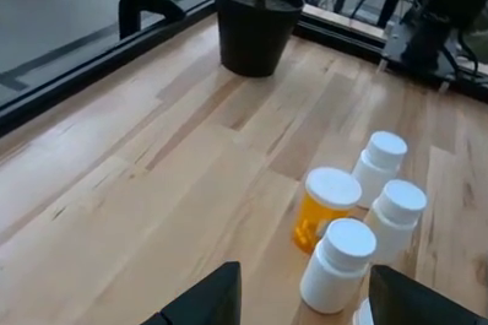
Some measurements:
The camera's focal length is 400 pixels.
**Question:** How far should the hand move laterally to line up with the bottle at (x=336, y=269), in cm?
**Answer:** 3.2 cm right

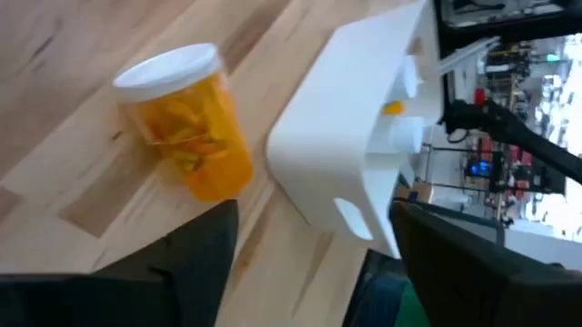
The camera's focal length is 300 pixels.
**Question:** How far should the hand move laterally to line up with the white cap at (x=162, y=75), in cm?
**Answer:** 6.0 cm left

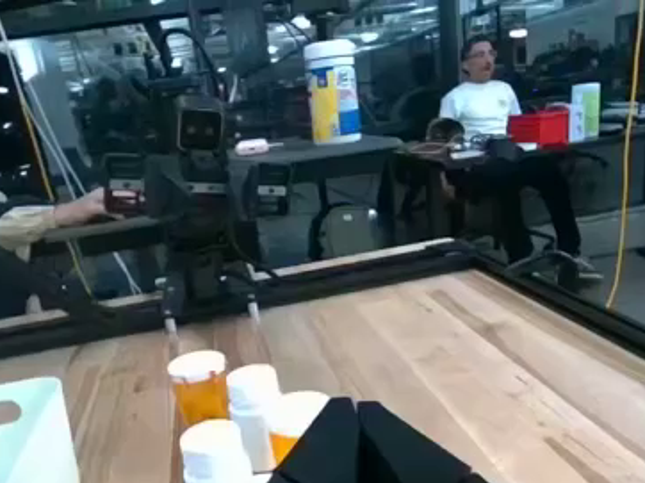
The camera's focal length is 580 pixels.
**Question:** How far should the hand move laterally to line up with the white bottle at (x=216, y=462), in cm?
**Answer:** 6.3 cm left

